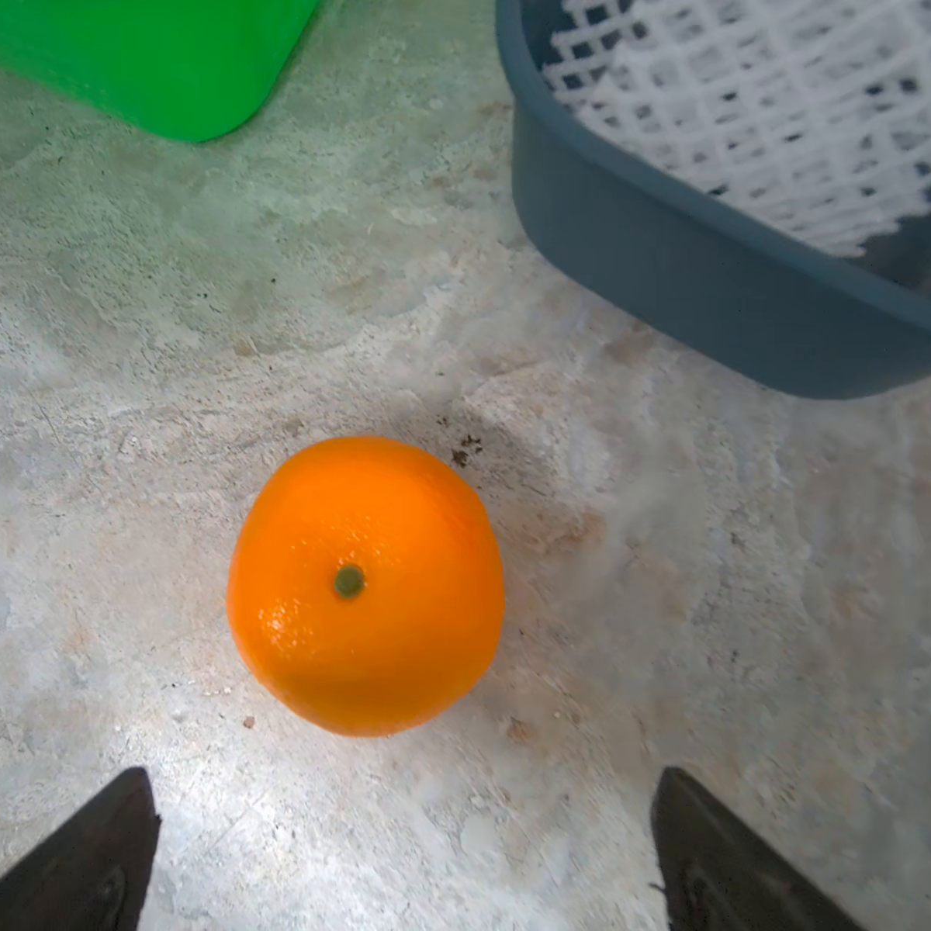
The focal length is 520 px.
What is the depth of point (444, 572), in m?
0.122
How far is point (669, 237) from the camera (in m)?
0.130
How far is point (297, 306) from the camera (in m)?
0.199
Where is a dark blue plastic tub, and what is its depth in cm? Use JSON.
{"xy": [819, 324], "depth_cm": 12.8}
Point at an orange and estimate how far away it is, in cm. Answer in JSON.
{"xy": [365, 579], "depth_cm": 12.3}
